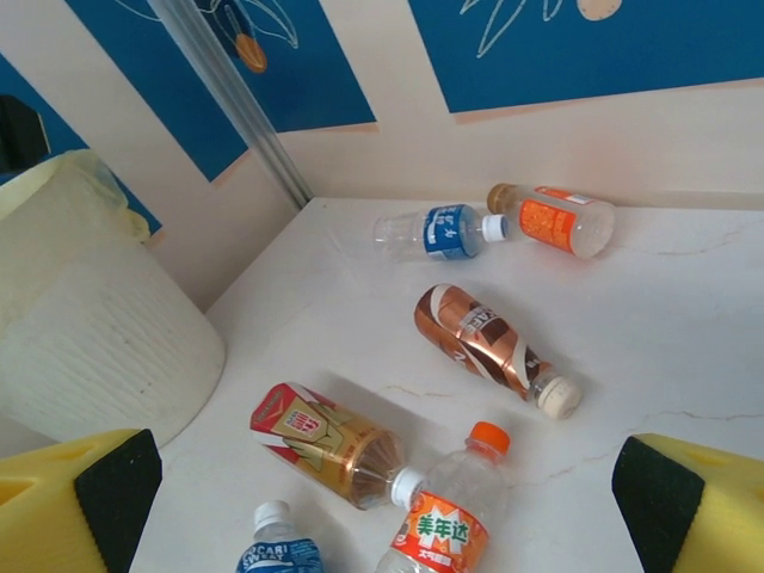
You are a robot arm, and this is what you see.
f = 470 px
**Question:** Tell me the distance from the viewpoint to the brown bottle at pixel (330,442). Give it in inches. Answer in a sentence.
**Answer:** The scene depth at the brown bottle at pixel (330,442) is 15.0 inches.

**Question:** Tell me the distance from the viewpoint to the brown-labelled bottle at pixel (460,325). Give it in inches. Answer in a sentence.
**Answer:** The scene depth at the brown-labelled bottle at pixel (460,325) is 16.5 inches.

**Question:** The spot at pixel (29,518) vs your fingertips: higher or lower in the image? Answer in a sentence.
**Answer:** The spot at pixel (29,518) is lower in the image.

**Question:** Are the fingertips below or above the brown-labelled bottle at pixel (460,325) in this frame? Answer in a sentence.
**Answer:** The fingertips appear below the brown-labelled bottle at pixel (460,325) in the frame.

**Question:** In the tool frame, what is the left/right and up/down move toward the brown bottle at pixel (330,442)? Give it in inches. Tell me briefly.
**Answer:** Move 1.7 inches to the left and 8.3 inches down.

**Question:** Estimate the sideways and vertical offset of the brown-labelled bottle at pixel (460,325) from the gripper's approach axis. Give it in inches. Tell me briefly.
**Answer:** It's 2.7 inches to the right and 5.8 inches down.

